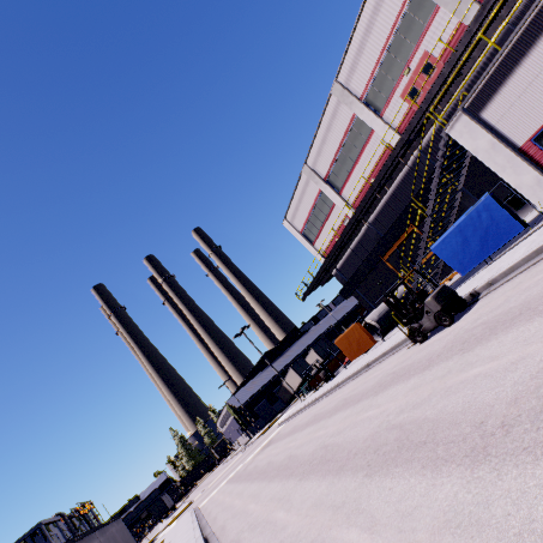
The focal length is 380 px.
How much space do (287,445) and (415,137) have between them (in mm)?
19560

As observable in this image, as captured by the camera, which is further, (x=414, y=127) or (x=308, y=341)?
(x=308, y=341)

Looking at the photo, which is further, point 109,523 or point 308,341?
point 308,341

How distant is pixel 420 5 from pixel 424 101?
5611 millimetres

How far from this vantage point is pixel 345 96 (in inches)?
1042

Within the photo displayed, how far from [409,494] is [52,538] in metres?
96.4

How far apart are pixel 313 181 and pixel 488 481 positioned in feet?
103

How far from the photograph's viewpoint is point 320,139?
101 ft

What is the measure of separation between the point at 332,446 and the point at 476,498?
27.2 feet

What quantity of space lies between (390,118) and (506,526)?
84.1ft

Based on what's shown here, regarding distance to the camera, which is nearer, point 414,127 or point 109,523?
point 414,127

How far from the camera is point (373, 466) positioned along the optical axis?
7.31 m

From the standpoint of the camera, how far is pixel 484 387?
6228 mm

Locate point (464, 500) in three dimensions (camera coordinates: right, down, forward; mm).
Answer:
(2120, 2498, 4115)

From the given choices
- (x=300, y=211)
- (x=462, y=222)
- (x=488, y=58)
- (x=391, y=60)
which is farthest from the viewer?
(x=300, y=211)

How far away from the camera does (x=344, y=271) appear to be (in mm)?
37579

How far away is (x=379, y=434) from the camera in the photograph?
881 centimetres

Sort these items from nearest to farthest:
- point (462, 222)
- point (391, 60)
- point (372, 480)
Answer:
1. point (372, 480)
2. point (462, 222)
3. point (391, 60)

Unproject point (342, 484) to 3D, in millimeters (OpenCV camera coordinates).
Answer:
(1492, 4421, 7893)

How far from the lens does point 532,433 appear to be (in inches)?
163

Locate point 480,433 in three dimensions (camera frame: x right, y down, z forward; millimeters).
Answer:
(2828, 2180, 5080)

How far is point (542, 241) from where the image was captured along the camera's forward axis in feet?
35.6

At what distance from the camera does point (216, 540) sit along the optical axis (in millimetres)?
13639
